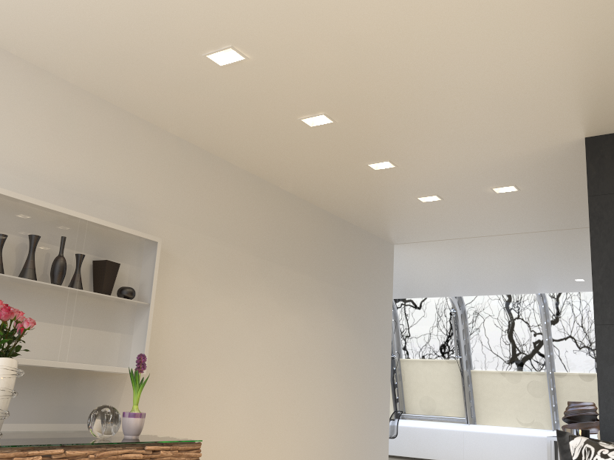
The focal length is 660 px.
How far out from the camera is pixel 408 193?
6004mm

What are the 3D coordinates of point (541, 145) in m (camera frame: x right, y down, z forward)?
(1.71, -0.61, 4.76)

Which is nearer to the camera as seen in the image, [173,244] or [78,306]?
[78,306]

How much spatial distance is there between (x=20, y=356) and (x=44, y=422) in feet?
1.71

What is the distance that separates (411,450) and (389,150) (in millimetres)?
9064

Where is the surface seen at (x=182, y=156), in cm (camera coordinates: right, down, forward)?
(-95, -56, 503)

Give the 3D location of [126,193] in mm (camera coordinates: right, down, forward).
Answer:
(-1243, -250, 4537)

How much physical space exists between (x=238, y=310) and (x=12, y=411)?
2060mm

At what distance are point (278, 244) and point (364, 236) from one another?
5.44ft

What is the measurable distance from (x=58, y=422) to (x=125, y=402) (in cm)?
51

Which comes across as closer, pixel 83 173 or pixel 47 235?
pixel 47 235

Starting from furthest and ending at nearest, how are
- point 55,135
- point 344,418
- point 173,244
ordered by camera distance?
point 344,418 > point 173,244 > point 55,135

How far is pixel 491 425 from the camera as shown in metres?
12.3

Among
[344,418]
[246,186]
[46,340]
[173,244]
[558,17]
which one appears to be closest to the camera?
[558,17]

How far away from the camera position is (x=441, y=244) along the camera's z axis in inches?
307

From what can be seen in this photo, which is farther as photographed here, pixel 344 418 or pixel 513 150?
pixel 344 418

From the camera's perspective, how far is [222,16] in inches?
133

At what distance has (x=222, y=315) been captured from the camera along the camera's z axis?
5.24 m

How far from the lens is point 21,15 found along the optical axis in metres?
3.50

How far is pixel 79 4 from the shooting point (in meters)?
3.36

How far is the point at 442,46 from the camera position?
3.53 m

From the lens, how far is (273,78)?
13.1 ft

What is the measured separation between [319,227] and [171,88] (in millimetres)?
2709
